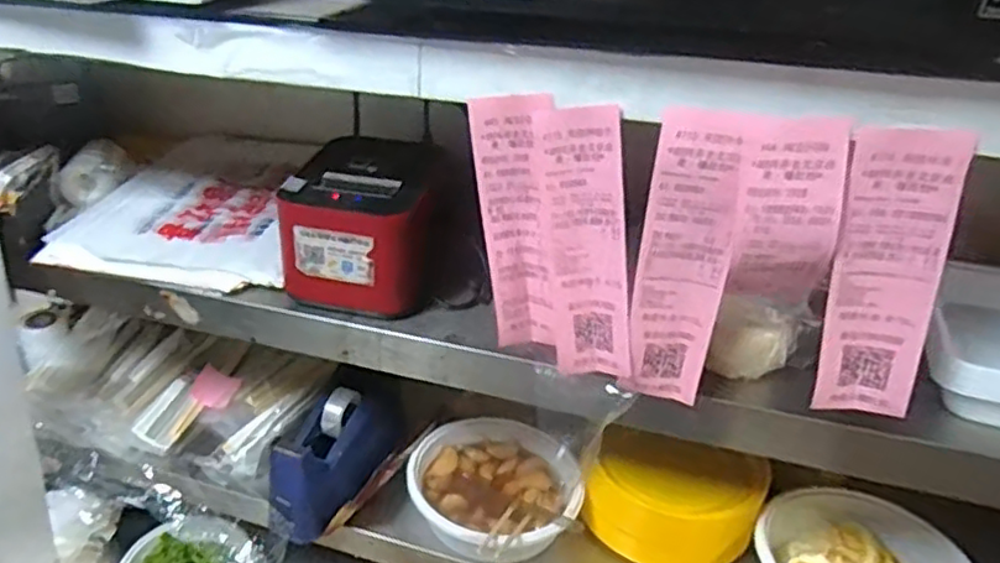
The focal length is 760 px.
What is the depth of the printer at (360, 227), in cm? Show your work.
Opposite edges: (360, 136), (360, 314)
Physical size ≈ 15.9 cm
Size in the image = 314 − 136 = 178 px
Depth = focal length × physical size / size in the image = 760 × 15.9 / 178 = 67.9 cm
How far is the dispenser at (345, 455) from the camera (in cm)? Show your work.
Opposite edges: (395, 382), (269, 527)
Physical size ≈ 19.8 cm
Size in the image = √((395 − 269)² + (527 − 382)²) = 192 px
Depth = focal length × physical size / size in the image = 760 × 19.8 / 192 = 78.4 cm
